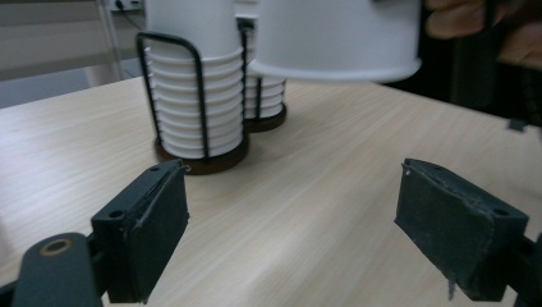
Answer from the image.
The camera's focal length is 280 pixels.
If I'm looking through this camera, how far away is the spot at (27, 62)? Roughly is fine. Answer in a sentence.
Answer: In this image, the depth of the spot at (27, 62) is roughly 134 cm.
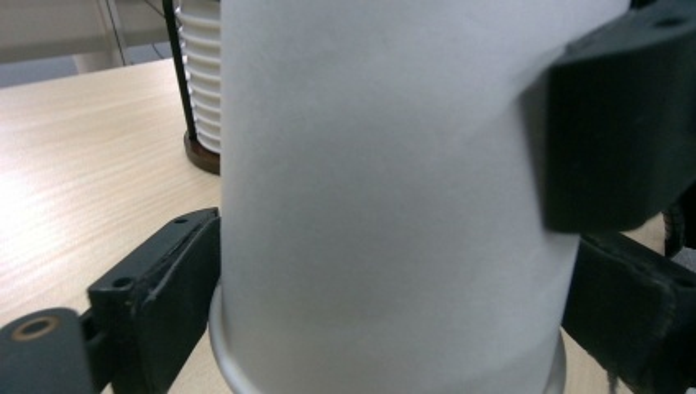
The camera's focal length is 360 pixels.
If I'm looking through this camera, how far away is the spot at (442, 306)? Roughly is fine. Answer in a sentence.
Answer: In this image, the depth of the spot at (442, 306) is roughly 5 cm.
